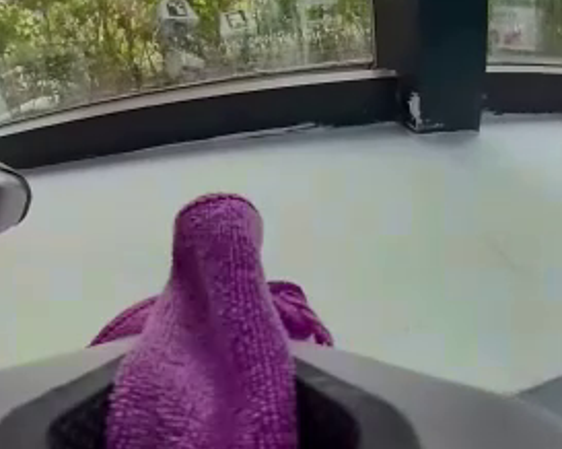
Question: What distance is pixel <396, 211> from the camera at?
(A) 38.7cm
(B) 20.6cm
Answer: (B)

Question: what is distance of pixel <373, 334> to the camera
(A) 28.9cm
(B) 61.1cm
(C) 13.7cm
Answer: (C)

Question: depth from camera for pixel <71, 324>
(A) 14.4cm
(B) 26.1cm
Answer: (A)

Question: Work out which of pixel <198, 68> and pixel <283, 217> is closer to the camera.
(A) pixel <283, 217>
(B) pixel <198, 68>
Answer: (A)

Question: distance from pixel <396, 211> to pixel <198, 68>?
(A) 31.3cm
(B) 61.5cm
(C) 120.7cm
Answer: (A)

